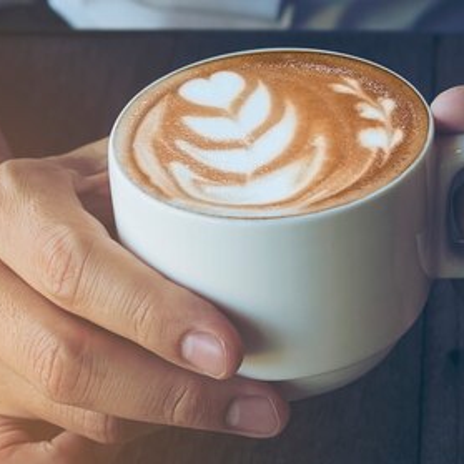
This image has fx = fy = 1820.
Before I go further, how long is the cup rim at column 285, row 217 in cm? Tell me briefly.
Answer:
Around 9.0 centimeters, longest side.
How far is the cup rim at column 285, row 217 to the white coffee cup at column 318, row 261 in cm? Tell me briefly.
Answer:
Roughly 1.8 centimeters.
